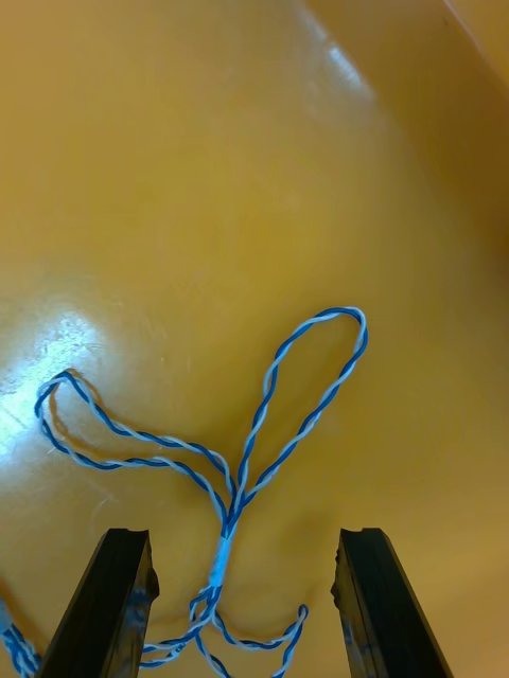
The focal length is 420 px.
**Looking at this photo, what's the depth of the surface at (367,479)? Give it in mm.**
approximately 121 millimetres

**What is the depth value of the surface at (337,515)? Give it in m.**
approximately 0.125 metres

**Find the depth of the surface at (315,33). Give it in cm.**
approximately 9.4 centimetres

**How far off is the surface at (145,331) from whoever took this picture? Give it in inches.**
approximately 4.4 inches

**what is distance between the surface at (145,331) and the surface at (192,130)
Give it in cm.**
approximately 5.1 centimetres

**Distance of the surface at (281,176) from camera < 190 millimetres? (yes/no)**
yes

